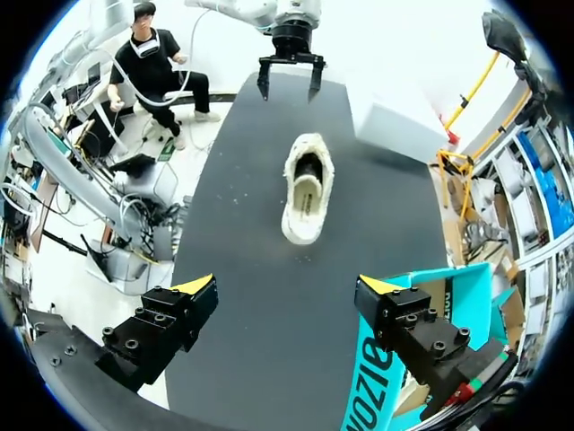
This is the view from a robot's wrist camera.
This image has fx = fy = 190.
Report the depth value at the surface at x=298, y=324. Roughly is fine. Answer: about 31 centimeters
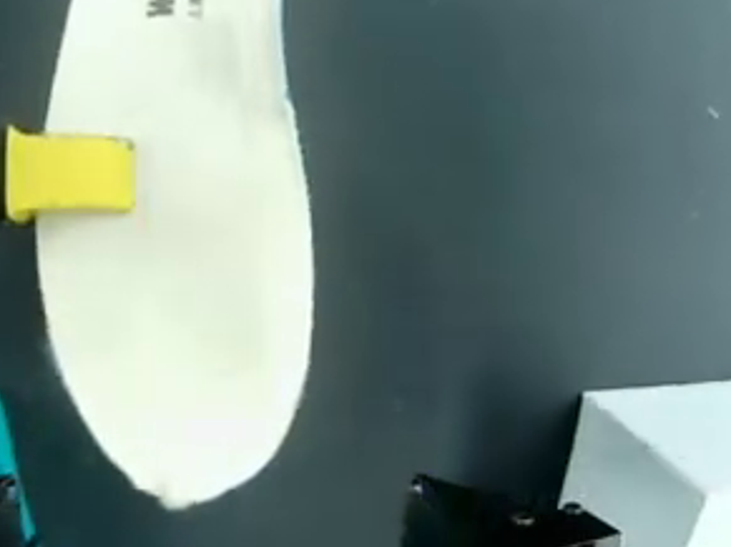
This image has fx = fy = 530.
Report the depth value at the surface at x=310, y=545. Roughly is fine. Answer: about 33 centimeters
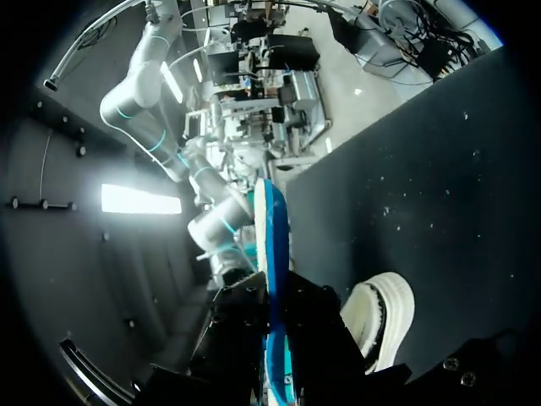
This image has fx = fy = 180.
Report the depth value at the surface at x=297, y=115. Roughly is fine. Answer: about 207 centimeters
